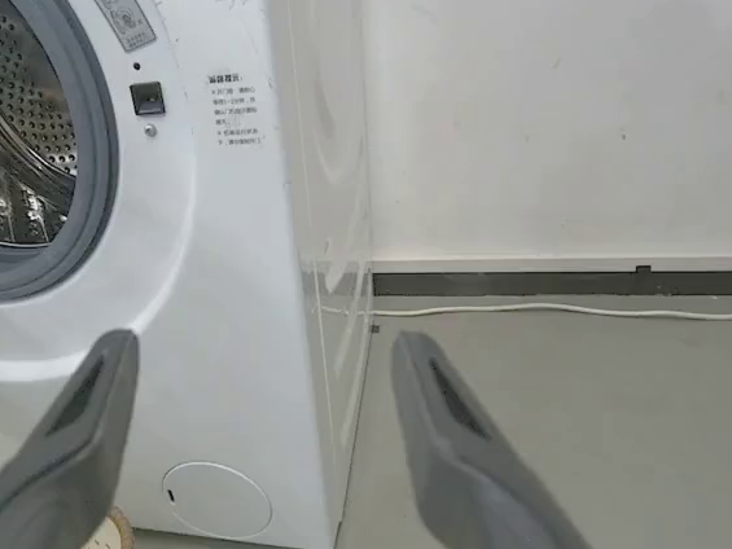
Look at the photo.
[request] What is the Euclidean distance between the white wall at (652, 47) and the dark skirting strip at (717, 284)? (Unit: cm)
[reply] 36.2
[request] Could you work out the distance between pixel (48, 266) and pixel (347, 163)? (Unit: cm)
[reply] 34.2
[request] Along the viewing direction, how far away is the dark skirting strip at (717, 284)? (Unit: cm)
[reply] 101.9
[request] How do pixel (277, 38) and the white wall at (652, 47) compare, which is closer to the camera?
[reply] pixel (277, 38)
[request] Tell me if pixel (347, 163) is farther away than pixel (48, 266). Answer yes or no.
[reply] Yes
